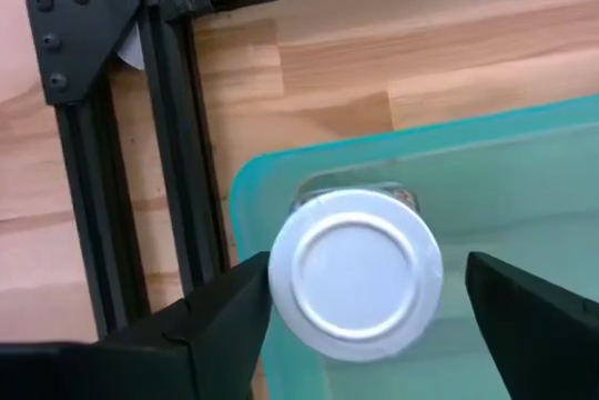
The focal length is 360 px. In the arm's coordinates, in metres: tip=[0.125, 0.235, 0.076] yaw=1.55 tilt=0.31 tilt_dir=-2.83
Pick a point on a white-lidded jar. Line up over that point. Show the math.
White-lidded jar: at (354, 273)
Where the gripper would land: (373, 266)
Error right in the image ≈ -0.005 m
Error up in the image ≈ 0.003 m
Image right, in the arm's axes = (cos(yaw), sin(yaw)) = (cos(1.55), sin(1.55)) = (0.021, 1.000)
Image up, in the arm's axes = (-sin(yaw), cos(yaw)) = (-1.000, 0.021)
Move = error right * image right + error up * image up = -0.005 * (0.021, 1.000) + 0.003 * (-1.000, 0.021) = (-0.003, -0.005) m
Target = tip + move = (0.125, 0.235) + (-0.003, -0.005) = (0.122, 0.230) m
Length of the move = sqrt((-0.003)^2 + (-0.005)^2) = 0.006 m
Lined up already (within 0.02 m)? 0.006 < 0.02, so yes
